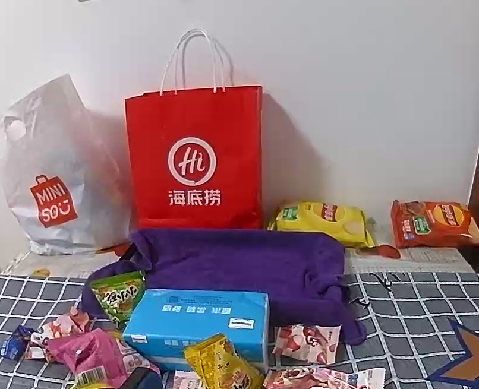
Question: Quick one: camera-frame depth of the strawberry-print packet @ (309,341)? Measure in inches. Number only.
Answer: 14.9

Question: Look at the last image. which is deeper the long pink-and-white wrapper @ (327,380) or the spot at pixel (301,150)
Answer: spot at pixel (301,150)

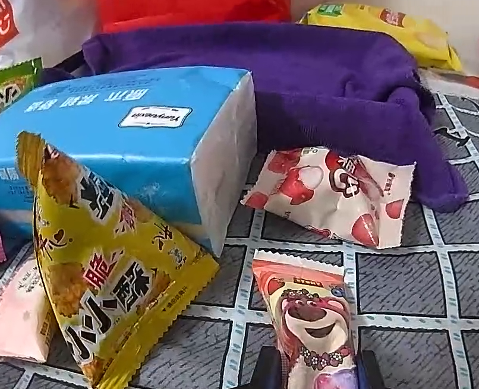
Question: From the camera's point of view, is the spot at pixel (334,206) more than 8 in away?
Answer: No.

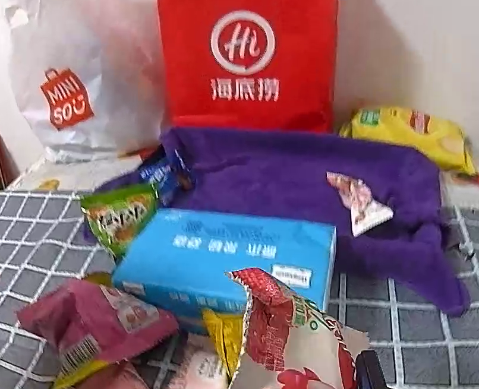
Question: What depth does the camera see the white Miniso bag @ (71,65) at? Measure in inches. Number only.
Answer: 18.4

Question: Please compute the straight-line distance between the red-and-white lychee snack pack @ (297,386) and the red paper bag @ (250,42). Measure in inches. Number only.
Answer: 17.2

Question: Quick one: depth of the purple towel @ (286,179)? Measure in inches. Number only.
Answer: 17.2

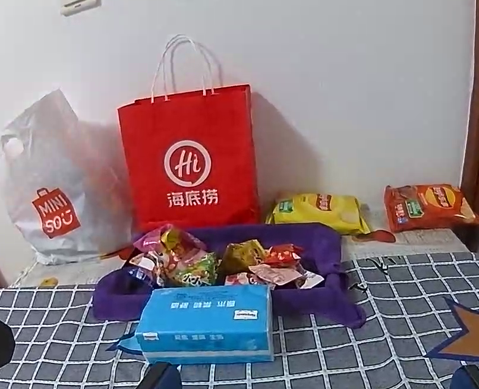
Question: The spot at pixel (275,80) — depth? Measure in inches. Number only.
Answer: 26.8

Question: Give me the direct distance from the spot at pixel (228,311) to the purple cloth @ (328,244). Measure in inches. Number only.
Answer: 9.3

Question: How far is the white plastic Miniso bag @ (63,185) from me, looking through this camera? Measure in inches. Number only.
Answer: 24.4

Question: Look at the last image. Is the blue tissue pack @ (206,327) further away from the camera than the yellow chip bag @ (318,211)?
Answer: No.

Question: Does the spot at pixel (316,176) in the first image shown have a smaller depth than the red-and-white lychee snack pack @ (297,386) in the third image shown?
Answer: No.

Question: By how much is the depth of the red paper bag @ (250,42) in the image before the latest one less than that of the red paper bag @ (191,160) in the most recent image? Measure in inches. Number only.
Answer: 7.8

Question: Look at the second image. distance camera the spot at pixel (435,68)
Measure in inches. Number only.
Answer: 13.7

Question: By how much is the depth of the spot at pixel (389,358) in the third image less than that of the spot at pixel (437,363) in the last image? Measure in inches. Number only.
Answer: 4.3

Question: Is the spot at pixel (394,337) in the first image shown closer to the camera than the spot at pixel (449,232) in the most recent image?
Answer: Yes.

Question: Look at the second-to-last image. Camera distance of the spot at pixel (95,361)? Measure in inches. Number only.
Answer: 8.6

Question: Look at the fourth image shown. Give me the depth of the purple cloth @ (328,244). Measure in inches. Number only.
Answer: 22.5

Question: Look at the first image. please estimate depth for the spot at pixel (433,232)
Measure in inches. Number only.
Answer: 24.4

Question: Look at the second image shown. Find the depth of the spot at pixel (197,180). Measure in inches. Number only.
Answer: 5.1

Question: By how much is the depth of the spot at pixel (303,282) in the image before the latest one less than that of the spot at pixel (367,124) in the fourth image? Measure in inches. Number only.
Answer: 18.7

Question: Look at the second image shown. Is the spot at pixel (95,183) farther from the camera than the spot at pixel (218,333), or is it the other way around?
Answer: spot at pixel (218,333)

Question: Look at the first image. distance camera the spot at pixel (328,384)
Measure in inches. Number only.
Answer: 12.6

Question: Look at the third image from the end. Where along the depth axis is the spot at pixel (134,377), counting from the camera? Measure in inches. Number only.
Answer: 4.6

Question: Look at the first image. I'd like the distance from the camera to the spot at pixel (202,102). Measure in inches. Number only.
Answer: 23.1

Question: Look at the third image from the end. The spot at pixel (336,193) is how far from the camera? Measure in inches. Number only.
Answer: 6.1

